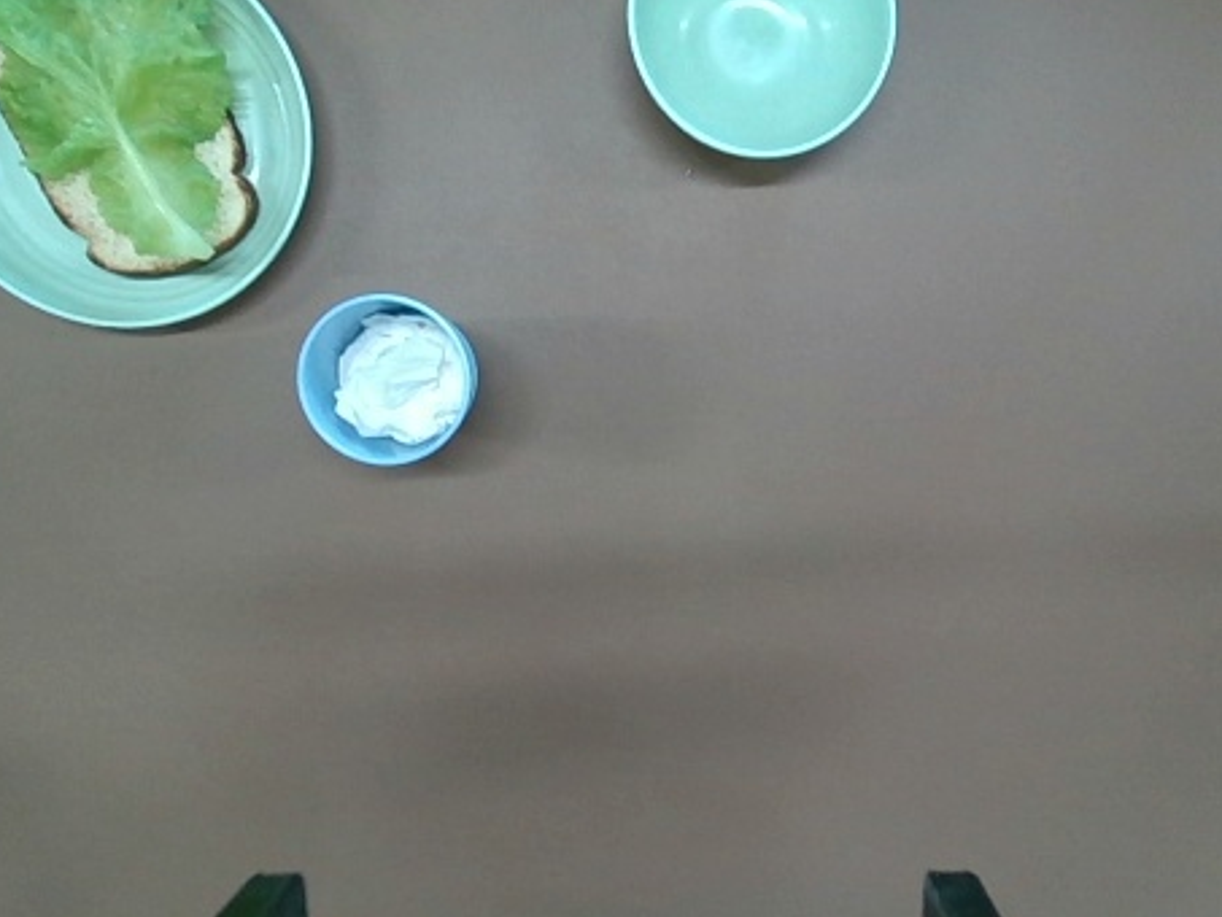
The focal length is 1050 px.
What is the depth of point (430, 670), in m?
0.611
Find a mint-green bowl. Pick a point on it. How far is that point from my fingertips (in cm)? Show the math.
Where the fingertips would meet: pixel (620, 895), depth ≈ 16.4 cm
Mint-green bowl: pixel (764, 14), depth ≈ 55.4 cm
Ahead = object depth − fingertip depth = 55.4 − 16.4 = 39.0 cm
Right of the fingertips ≈ 5.2 cm
Down from the fingertips ≈ -32.0 cm
Distance = √(ahead² + right² + down²) = √(39.0² + 5.2² + (-32.0)²) = 50.7 cm
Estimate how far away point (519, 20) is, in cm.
56.0
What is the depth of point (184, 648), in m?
0.598
